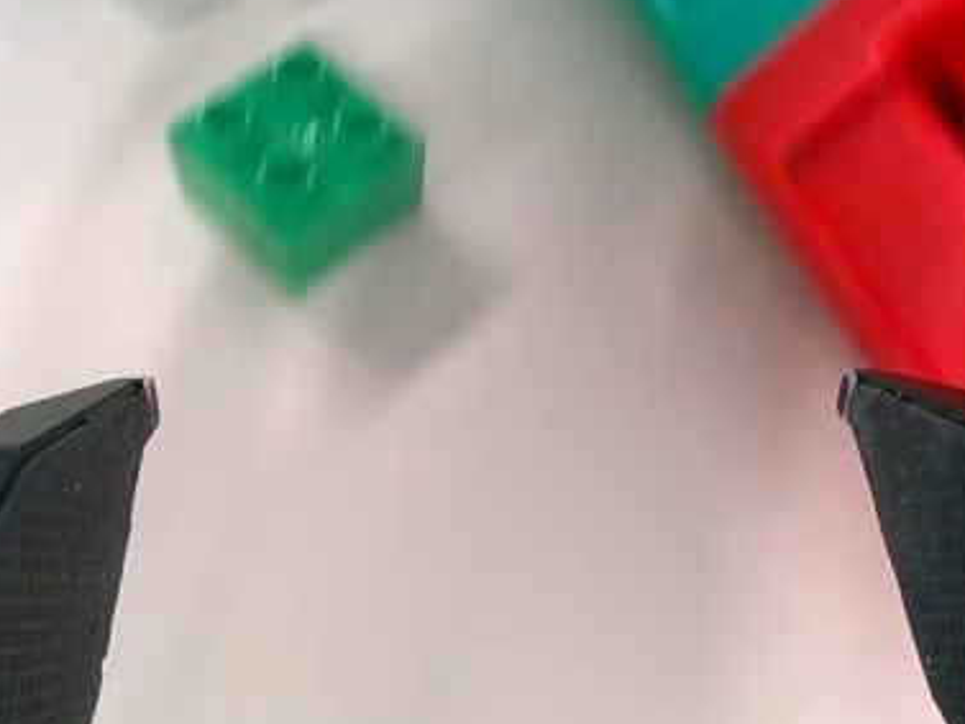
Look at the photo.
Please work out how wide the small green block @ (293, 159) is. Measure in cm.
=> 3.4
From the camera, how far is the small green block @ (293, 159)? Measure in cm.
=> 17.0
